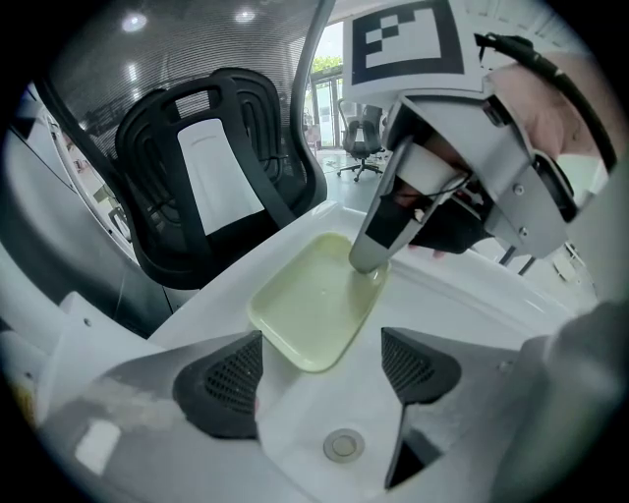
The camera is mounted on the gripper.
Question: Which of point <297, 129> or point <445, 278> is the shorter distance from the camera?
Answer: point <445, 278>

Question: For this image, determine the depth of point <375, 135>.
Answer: 1368 mm

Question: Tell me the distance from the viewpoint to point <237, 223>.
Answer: 220 mm

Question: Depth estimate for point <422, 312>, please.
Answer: 107 mm

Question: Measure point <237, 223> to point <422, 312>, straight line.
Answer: 268 mm

